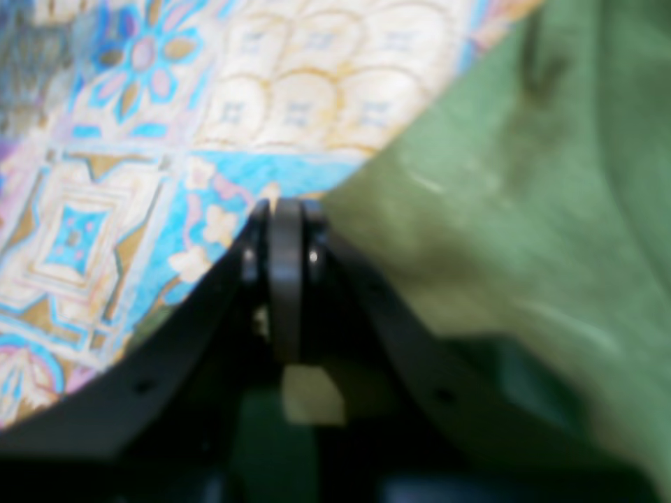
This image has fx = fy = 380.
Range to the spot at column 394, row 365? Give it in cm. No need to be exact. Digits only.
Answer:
6
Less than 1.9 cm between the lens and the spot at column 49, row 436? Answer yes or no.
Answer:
no
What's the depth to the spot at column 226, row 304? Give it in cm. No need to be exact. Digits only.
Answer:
7
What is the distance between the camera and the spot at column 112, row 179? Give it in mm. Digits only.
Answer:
170
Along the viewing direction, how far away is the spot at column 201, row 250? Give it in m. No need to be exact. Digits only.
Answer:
0.15
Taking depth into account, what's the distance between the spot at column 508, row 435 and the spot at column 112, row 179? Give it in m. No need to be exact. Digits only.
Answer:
0.18
